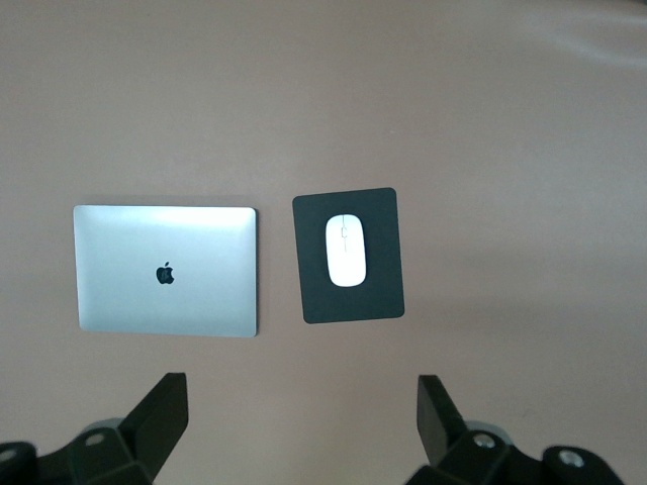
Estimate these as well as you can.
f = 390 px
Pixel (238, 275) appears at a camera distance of 25 inches.
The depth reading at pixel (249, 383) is 26 inches.
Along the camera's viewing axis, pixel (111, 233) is 25 inches out.
